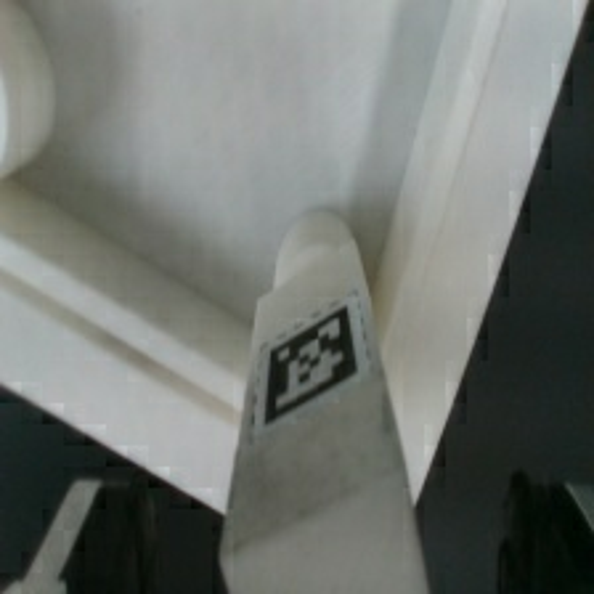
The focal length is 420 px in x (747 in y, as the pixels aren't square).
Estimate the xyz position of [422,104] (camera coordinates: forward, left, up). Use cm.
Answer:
(14.6, -4.2, 3.7)

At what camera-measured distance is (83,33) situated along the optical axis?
0.461ft

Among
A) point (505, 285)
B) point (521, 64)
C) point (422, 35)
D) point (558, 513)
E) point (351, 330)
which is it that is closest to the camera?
point (558, 513)

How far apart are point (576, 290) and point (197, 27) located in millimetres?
151

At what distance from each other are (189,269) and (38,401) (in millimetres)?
55

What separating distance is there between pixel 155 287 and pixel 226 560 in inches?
3.69

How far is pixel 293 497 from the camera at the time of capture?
0.233 ft

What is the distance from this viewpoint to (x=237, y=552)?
0.069m

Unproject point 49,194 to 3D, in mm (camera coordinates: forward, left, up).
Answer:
(151, 91, 20)

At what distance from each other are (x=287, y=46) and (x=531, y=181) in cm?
9.2

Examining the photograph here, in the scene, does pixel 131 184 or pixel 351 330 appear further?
pixel 131 184

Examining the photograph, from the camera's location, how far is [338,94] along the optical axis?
14.5 cm

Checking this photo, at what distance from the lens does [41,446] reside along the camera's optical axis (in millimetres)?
176

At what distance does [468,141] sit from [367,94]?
37 millimetres

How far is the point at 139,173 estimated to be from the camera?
0.151 metres

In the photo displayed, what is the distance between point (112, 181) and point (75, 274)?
0.085ft

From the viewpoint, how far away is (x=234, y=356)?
14.7cm

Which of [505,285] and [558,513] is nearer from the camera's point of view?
[558,513]

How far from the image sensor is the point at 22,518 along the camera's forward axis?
18.4 centimetres

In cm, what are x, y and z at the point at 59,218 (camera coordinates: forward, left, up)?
(14.9, 8.6, 1.5)

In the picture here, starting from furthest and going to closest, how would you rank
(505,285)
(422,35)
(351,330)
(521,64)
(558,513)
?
(505,285) > (422,35) > (521,64) > (351,330) > (558,513)

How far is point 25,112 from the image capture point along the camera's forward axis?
13.0 centimetres
